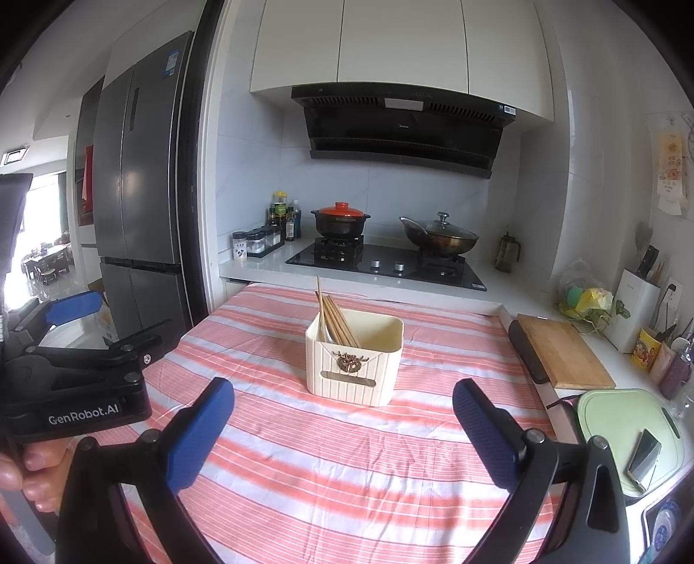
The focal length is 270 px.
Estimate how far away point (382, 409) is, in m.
0.445
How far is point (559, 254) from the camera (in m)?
0.719
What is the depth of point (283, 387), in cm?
48.1
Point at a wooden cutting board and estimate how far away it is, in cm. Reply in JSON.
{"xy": [562, 367], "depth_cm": 42.1}
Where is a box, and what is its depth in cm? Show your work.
Pixel: (350, 375)
Edge pixels: (306, 349), (399, 363)
Size in the image = √((399 - 306)² + (363 - 349)²) = 94 px
Physical size ≈ 15.4 cm
Distance = focal length · physical size / size in the image = 270 · 15.4 / 94 = 44.2 cm
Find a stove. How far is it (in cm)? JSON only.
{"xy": [352, 255], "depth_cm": 106.6}
